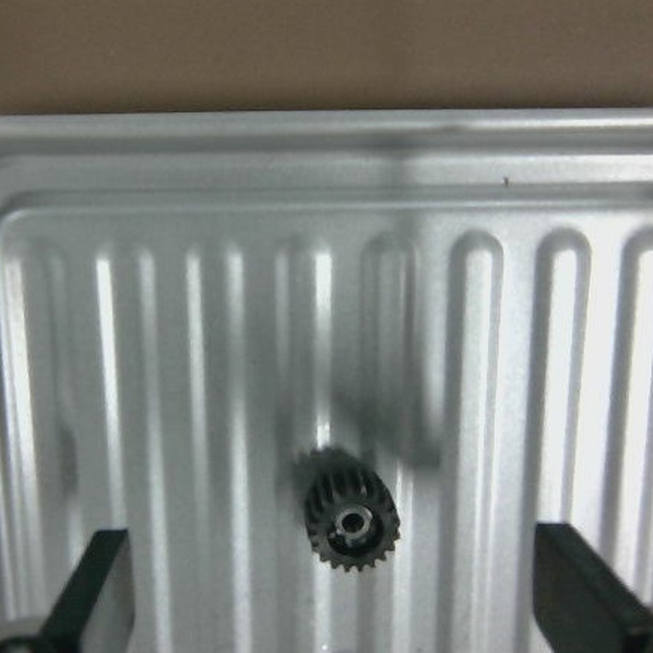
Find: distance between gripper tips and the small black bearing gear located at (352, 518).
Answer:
0.8 cm
